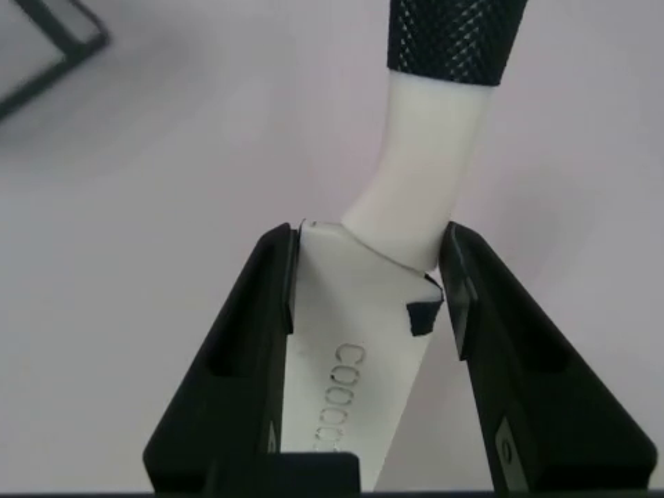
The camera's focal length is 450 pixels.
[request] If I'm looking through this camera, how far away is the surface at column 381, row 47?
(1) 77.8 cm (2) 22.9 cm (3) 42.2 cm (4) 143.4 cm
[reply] (2) 22.9 cm
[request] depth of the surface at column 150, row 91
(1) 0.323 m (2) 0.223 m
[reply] (2) 0.223 m
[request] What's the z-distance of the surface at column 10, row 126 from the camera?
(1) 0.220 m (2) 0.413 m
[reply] (1) 0.220 m
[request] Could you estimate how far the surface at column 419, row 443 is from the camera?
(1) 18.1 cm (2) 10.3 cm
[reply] (1) 18.1 cm
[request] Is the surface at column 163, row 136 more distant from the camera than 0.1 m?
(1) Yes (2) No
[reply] (1) Yes
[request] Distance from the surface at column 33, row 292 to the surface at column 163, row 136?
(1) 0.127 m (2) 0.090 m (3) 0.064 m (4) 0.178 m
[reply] (2) 0.090 m
